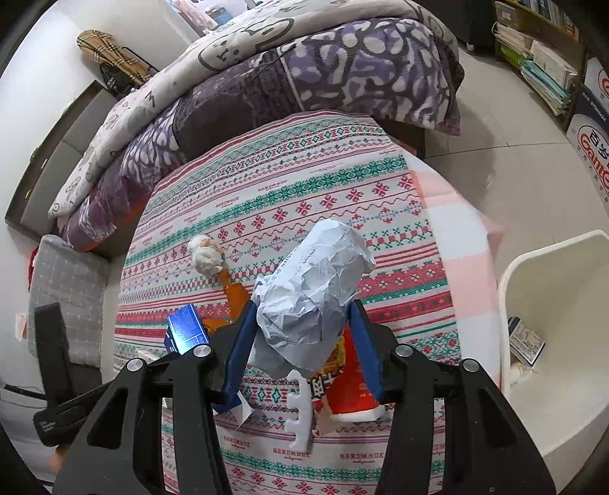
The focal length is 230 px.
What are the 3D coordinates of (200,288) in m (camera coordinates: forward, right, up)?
(0.289, -0.139, -0.053)

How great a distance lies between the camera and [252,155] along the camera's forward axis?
0.334 m

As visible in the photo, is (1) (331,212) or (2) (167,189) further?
(2) (167,189)

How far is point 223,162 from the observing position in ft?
1.177

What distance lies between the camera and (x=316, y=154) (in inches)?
11.30

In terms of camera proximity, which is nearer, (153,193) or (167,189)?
(167,189)

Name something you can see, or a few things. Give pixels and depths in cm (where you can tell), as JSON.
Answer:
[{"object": "purple duvet", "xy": [305, 76], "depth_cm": 30.7}, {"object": "white bin", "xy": [552, 305]}, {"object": "bedspread", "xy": [305, 183], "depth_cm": 26.8}, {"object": "red snack wrapper", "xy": [350, 377], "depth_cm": 14.4}]

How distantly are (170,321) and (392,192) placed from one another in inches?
11.11

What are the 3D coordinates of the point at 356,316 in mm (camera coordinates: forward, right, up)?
(105, 24, -32)

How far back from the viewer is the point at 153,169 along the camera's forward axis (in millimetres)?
458

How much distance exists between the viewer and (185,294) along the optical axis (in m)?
0.297

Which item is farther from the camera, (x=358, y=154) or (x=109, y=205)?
(x=109, y=205)

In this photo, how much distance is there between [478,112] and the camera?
18.88 inches

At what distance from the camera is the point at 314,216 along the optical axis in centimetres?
25.0

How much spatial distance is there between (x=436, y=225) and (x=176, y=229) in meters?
0.366

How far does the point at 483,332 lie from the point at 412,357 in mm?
143

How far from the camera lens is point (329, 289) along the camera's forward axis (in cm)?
11.1

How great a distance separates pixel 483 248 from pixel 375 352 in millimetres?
172
